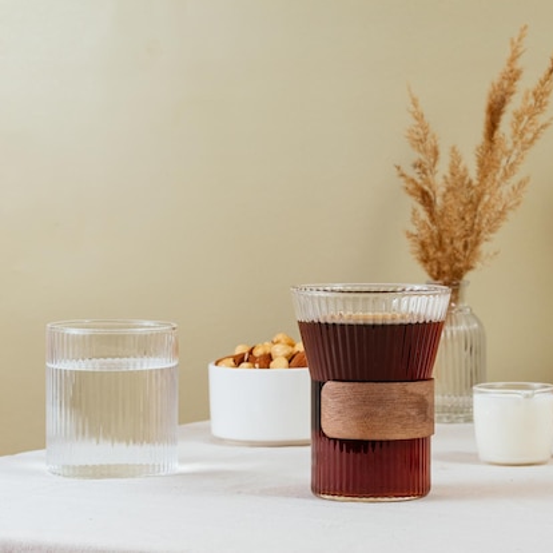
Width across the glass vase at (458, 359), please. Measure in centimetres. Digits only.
3.7
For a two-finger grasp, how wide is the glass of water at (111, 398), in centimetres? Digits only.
7.9
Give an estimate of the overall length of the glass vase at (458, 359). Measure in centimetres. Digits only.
10.4
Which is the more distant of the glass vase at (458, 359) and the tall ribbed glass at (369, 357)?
glass vase
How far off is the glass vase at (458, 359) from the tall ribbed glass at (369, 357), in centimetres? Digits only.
32.8
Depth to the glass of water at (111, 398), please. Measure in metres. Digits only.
1.106
